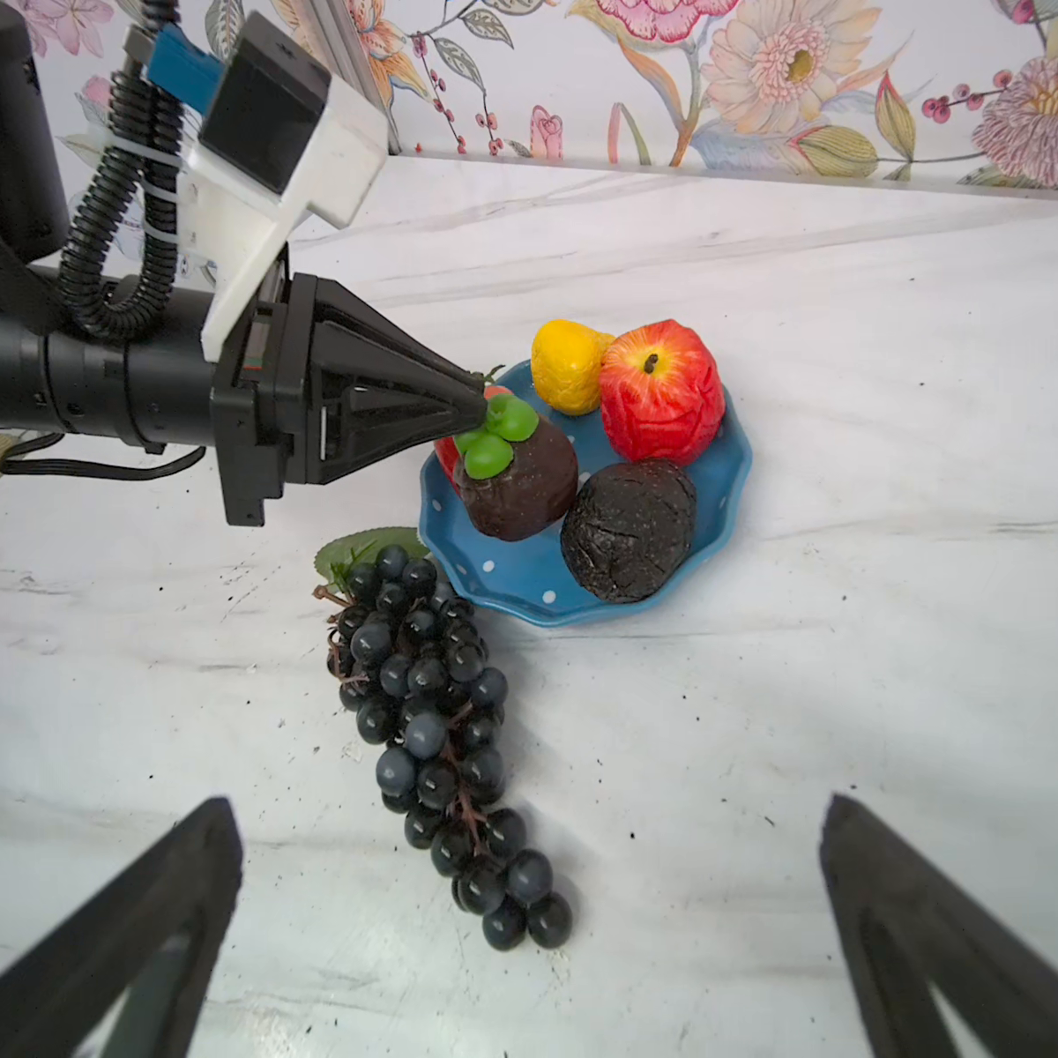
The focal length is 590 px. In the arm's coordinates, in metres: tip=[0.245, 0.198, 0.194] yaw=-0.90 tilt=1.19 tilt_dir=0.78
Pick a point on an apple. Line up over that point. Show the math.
Apple: pixel (662, 391)
Spot straight below the gripper: (655, 968)
Gap right in the image ≈ 0.041 m
Gap up in the image ≈ 0.215 m
Image right, in the arm's axes = (cos(yaw), sin(yaw)) = (cos(-0.90), sin(-0.90)) = (0.622, -0.783)
Image up, in the arm's axes = (-sin(yaw), cos(yaw)) = (0.783, 0.622)
Move = gap right × image right + gap up × image up = 0.041 × (0.622, -0.783) + 0.215 × (0.783, 0.622) = (0.194, 0.102) m
Goal = tip + move = (0.245, 0.198) + (0.194, 0.102) = (0.439, 0.300) m
Length of the move = √(0.194² + 0.102²) = 0.219 m
Lined up before moving (within 0.02 m)? 0.219 ≥ 0.02, so no
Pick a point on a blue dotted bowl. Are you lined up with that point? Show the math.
Blue dotted bowl: pixel (515, 578)
Spot straight below the gripper: (655, 968)
Gap right in the image ≈ -0.055 m
Gap up in the image ≈ 0.167 m
Image right, in the arm's axes = (cos(yaw), sin(yaw)) = (cos(-0.90), sin(-0.90)) = (0.622, -0.783)
Image up, in the arm's axes = (-sin(yaw), cos(yaw)) = (0.783, 0.622)
Move = gap right × image right + gap up × image up = -0.055 × (0.622, -0.783) + 0.167 × (0.783, 0.622) = (0.097, 0.147) m
Goal = tip + move = (0.245, 0.198) + (0.097, 0.147) = (0.342, 0.345) m
Length of the move = √(0.097² + 0.147²) = 0.176 m
Lined up (within 0.02 m)? 0.176 ≥ 0.02, so no
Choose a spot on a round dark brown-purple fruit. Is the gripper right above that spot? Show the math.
Round dark brown-purple fruit: pixel (627, 534)
Spot straight below the gripper: (655, 968)
Gap right in the image ≈ 0.013 m (as if seen from straight overhead; perspective puts the point's pixel left of the landing spot)
Gap up in the image ≈ 0.144 m
Image right, in the arm's axes = (cos(yaw), sin(yaw)) = (cos(-0.90), sin(-0.90)) = (0.622, -0.783)
Image up, in the arm's axes = (-sin(yaw), cos(yaw)) = (0.783, 0.622)
Move = gap right × image right + gap up × image up = 0.013 × (0.622, -0.783) + 0.144 × (0.783, 0.622) = (0.121, 0.079) m
Goal = tip + move = (0.245, 0.198) + (0.121, 0.079) = (0.366, 0.277) m
Length of the move = √(0.121² + 0.079²) = 0.145 m
Lined up (within 0.02 m)? 0.145 ≥ 0.02, so no
